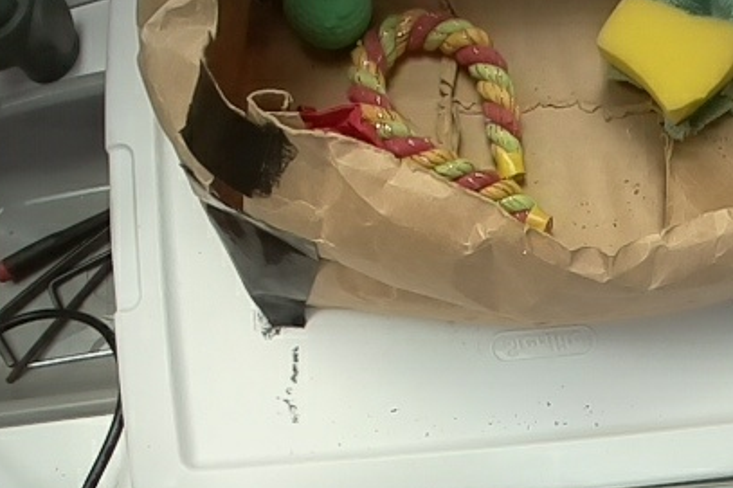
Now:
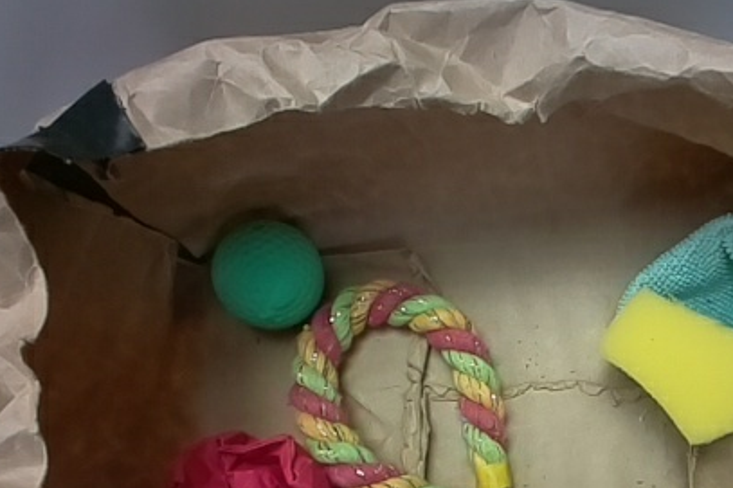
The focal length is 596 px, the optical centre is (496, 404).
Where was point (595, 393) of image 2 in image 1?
[591, 110]
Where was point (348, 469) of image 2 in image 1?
[401, 140]
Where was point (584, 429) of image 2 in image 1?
[583, 138]
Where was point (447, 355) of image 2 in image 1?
[474, 69]
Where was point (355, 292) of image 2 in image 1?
[399, 16]
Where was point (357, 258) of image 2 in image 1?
out of view
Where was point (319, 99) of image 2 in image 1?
out of view
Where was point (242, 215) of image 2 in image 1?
out of view
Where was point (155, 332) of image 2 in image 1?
[238, 38]
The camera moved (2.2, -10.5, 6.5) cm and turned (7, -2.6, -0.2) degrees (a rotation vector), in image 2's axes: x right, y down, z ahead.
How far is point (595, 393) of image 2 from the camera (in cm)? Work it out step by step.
Same point in image 1: (591, 110)
Lens distortion: small
With the camera's turn undone = (591, 110) rotated by (-7, 2.6, 0.2) degrees = (614, 194)
Parallax in y = 194 − 393 = -199 px
Pixels from centre = 194 − 404 = -210 px
Depth = (focal length × move down − pixels from centre × move ahead) ÷ parallax = (596 × (-10.5) − (-210) × 6.5) ÷ (-199) = (-6258 − (-1365)) ÷ (-199) = -4893 ÷ (-199) = 24.6 cm
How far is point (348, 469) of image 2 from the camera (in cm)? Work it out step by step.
Same point in image 1: (401, 140)
Lens distortion: small
With the camera's turn undone = (401, 140) rotated by (-7, 2.6, 0.2) degrees = (433, 224)
Parallax in y = 224 − 469 = -245 px
Pixels from centre = 224 − 404 = -180 px
Depth = (focal length × move down − pixels from centre × move ahead) ÷ parallax = (596 × (-10.5) − (-180) × 6.5) ÷ (-245) = (-6258 − (-1170)) ÷ (-245) = -5088 ÷ (-245) = 20.8 cm
